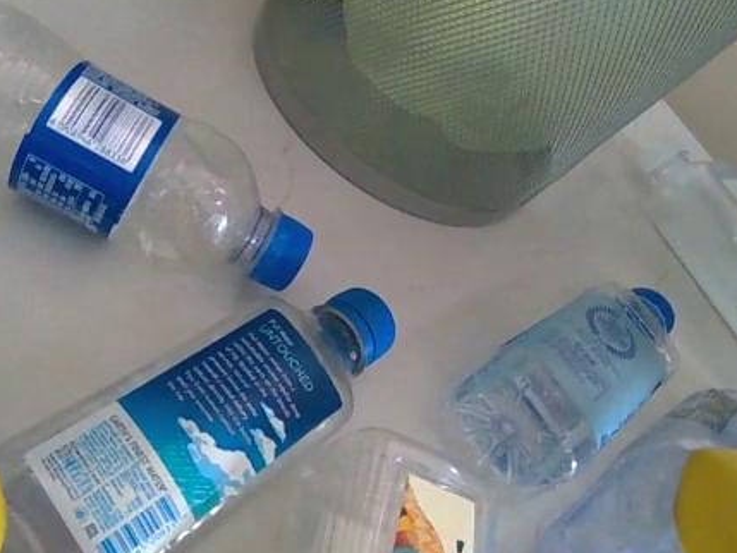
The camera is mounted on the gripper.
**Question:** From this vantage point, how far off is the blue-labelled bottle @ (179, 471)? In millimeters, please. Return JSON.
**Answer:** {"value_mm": 185}

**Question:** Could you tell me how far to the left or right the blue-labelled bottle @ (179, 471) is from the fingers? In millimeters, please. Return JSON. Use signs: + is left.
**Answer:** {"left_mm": 42}

